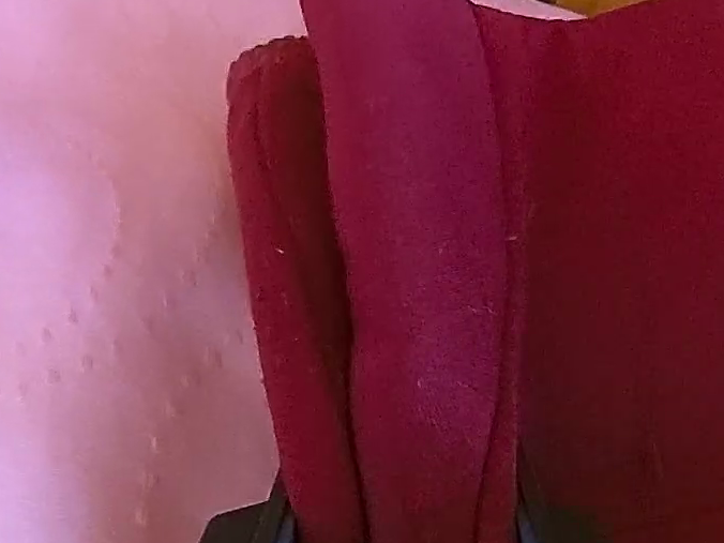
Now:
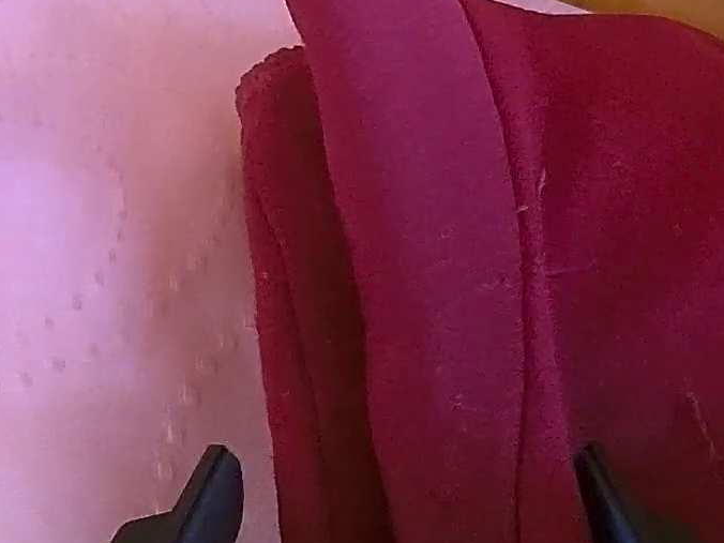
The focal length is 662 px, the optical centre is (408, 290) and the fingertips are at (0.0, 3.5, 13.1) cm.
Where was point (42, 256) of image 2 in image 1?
[43, 269]
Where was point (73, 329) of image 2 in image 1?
[69, 341]
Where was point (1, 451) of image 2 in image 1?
[0, 456]
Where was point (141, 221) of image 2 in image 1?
[137, 235]
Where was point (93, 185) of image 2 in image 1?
[95, 200]
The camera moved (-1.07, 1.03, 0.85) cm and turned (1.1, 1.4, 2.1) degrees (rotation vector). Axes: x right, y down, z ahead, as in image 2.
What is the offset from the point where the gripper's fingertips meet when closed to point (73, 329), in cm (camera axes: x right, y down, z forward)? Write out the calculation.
Match in image 1: (69, 341)
Lens distortion: too large to triangulate
Depth ≈ 15.0 cm
Right of the camera ≈ -8.4 cm
Down from the camera ≈ 1.0 cm
Offset = (right, down, depth) − fingertips = (-8.4, 1.0, 15.0) − (0.0, 3.5, 13.1) = (-8.4, -2.5, 1.9) cm
Would closing now pinch that exact spot? no
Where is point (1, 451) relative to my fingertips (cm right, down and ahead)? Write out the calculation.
Match in image 1: (0, 456)
Lens distortion: too large to triangulate
Depth ≈ 12.4 cm
Right of the camera ≈ -9.1 cm
Down from the camera ≈ 3.6 cm
Offset = (right, down, depth) − fingertips = (-9.1, 3.6, 12.4) − (0.0, 3.5, 13.1) = (-9.1, 0.1, -0.7) cm
Would closing now pinch that exact spot? no
